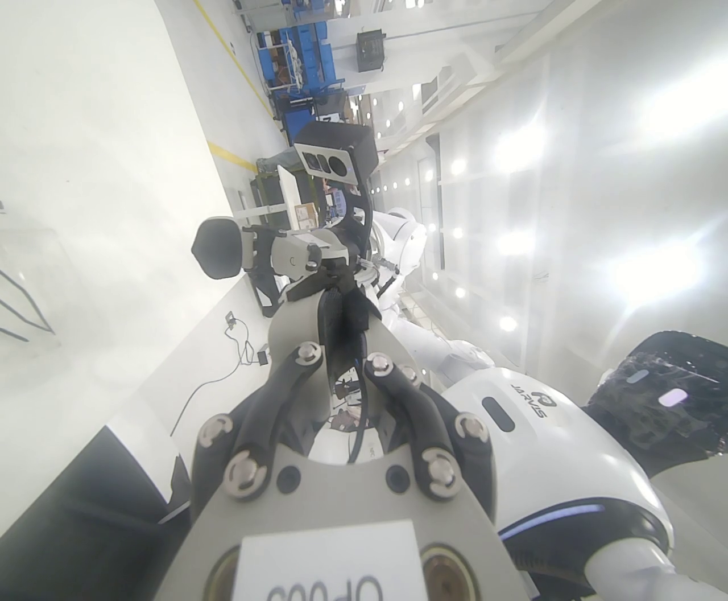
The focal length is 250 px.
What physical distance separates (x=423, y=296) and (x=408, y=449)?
7.493m

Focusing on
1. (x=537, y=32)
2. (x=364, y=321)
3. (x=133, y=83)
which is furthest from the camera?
(x=537, y=32)

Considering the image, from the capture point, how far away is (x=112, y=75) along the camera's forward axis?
36.5cm

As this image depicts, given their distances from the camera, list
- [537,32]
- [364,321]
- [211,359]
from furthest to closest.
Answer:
[537,32] > [211,359] > [364,321]

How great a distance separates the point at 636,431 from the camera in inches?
16.68

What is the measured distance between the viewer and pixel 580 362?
416.1cm

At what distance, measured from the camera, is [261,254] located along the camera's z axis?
0.256 metres

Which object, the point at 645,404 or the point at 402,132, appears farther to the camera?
the point at 402,132

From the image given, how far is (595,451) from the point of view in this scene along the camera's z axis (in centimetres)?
35.9

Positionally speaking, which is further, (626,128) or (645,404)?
(626,128)

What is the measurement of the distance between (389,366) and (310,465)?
0.134 feet

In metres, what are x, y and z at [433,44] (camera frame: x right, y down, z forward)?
(1.522, -4.624, 4.625)

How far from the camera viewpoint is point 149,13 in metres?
0.491

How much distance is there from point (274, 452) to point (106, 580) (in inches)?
30.76

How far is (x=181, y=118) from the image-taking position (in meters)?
0.537

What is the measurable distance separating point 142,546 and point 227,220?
29.87 inches

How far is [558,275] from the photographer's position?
427.1 cm

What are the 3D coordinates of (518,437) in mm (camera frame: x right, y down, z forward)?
(255, 209, 383)

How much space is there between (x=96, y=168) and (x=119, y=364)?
24.0 centimetres

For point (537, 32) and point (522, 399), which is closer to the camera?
point (522, 399)

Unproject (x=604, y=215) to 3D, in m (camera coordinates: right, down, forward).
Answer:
(3.624, -1.182, 3.621)

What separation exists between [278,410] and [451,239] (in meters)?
6.973

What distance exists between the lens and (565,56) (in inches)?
149.39
